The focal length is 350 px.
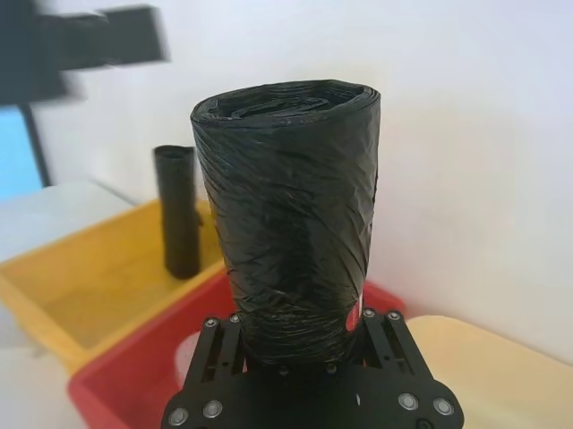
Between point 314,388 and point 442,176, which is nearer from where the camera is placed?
point 314,388

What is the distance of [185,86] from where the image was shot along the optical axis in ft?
1.425

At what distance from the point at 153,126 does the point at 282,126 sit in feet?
1.592

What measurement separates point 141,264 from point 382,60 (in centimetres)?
37.6

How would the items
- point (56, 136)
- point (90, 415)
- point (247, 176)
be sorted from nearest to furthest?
point (247, 176)
point (90, 415)
point (56, 136)

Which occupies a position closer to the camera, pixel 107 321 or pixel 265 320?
pixel 265 320

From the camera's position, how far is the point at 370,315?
0.145 meters

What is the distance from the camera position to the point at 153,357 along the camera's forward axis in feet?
0.999

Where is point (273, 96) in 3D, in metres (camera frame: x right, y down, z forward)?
(-0.005, -0.040, 0.118)

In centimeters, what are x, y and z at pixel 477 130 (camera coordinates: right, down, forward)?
(14.4, -6.4, 26.5)

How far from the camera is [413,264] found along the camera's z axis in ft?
1.130

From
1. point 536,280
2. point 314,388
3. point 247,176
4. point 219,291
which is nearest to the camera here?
point 247,176

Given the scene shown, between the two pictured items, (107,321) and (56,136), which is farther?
(56,136)

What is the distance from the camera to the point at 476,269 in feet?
1.013

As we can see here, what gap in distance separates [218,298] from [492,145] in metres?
0.283

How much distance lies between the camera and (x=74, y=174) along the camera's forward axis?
738mm

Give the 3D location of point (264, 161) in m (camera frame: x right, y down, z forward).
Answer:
(-0.005, -0.012, 0.079)

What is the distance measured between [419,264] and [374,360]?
0.233 m

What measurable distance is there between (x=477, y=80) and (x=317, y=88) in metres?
0.193

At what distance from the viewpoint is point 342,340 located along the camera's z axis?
12.1 centimetres

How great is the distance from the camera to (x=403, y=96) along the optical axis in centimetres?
29.0

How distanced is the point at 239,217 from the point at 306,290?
3.1cm

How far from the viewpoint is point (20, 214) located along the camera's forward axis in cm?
54.5
